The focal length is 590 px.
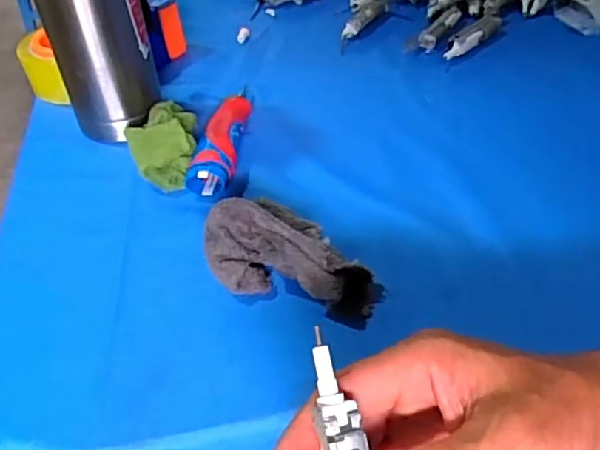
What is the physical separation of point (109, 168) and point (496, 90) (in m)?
0.386

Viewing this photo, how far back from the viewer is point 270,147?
535 mm

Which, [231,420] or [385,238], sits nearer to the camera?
[231,420]

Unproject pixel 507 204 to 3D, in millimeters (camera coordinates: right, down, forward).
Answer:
(168, -16, 471)

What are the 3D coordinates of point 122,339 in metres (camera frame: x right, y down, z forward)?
(-0.115, 0.074, 0.394)

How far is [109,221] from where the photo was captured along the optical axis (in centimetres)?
47.8

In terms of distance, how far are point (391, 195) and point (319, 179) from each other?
0.063 m

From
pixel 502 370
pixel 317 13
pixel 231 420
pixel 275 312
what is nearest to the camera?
pixel 502 370

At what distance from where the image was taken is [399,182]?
49.1 cm

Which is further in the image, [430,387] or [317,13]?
[317,13]

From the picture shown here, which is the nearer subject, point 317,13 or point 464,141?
point 464,141

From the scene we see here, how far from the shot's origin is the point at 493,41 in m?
0.651

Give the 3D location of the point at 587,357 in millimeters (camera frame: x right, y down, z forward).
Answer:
(131, 60, 264)

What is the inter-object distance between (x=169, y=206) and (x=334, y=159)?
0.476ft

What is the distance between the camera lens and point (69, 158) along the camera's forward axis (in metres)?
0.543

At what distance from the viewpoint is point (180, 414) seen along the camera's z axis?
1.148 ft

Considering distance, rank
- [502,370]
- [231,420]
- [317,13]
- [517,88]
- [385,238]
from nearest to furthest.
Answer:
[502,370], [231,420], [385,238], [517,88], [317,13]

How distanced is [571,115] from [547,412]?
0.422 meters

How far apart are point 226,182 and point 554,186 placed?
274 mm

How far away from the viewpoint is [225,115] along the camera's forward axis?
527 mm

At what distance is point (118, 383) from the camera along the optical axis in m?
0.371

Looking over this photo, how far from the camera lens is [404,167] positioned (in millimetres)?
508

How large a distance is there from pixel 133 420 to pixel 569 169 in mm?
404
